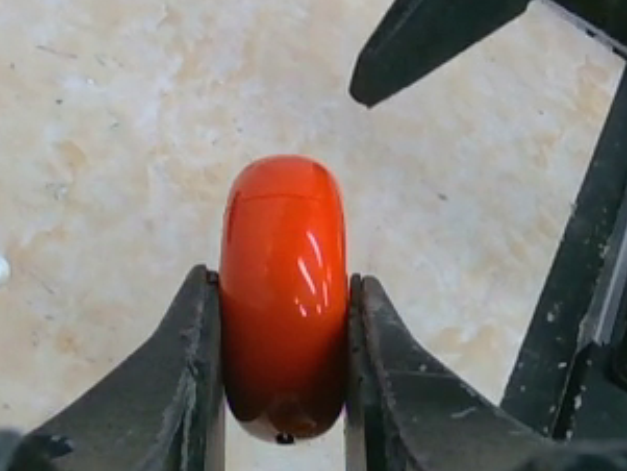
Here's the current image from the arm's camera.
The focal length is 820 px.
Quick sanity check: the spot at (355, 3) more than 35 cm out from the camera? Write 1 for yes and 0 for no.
1
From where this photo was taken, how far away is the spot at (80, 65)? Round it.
48 cm
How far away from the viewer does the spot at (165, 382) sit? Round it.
10 cm
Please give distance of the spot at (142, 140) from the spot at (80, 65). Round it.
6 cm
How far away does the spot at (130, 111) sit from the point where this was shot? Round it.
48 cm
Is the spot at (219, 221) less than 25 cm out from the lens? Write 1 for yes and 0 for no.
0
